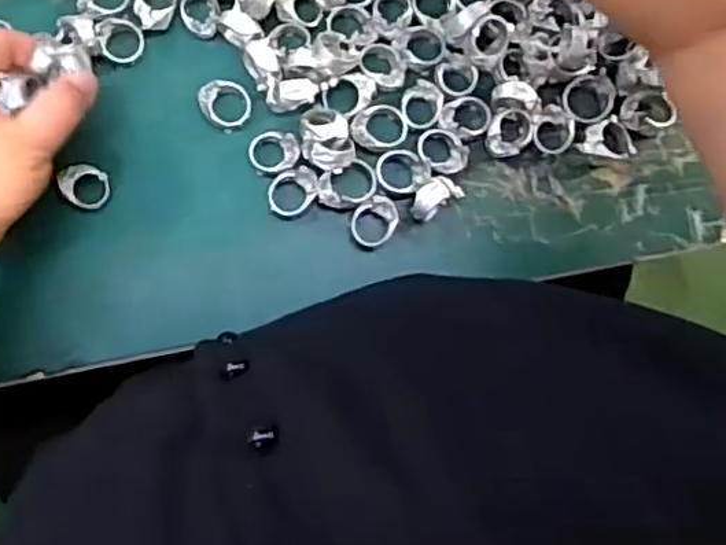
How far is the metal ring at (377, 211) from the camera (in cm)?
41.3
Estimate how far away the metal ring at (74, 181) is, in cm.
41.5
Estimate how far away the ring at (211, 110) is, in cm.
43.7
